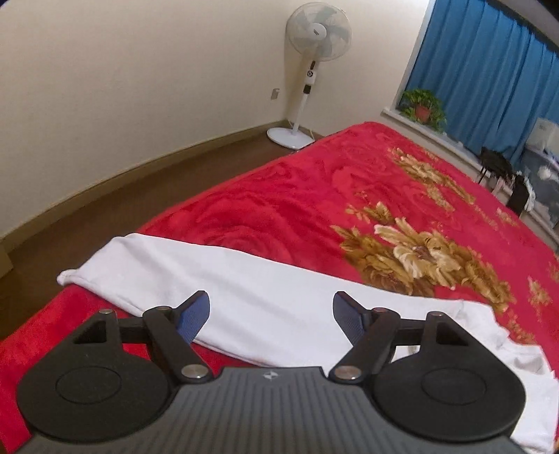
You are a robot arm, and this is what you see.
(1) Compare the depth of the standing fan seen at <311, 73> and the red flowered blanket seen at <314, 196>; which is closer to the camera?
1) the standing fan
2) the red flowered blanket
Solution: 2) the red flowered blanket
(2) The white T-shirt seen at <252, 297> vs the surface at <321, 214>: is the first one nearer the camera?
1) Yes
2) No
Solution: 1) Yes
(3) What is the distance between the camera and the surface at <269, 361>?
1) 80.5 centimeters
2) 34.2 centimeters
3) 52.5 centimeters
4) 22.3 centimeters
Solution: 4) 22.3 centimeters
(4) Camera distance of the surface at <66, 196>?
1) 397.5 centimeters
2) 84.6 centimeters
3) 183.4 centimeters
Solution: 2) 84.6 centimeters
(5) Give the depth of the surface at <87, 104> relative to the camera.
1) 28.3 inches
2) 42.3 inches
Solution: 1) 28.3 inches
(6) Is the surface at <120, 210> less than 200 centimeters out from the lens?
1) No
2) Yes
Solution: 2) Yes
